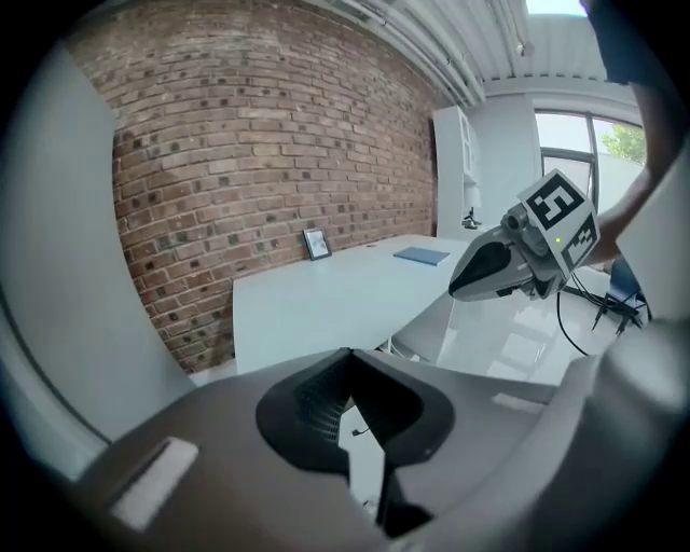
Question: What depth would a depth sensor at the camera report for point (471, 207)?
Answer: Approx. 121.1 cm

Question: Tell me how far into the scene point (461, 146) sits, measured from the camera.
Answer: Approx. 100.0 cm

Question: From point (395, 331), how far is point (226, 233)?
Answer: Approx. 66.8 cm

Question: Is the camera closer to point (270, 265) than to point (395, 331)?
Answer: No

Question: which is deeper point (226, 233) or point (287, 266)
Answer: Point (287, 266)

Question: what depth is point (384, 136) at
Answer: Approx. 87.5 cm

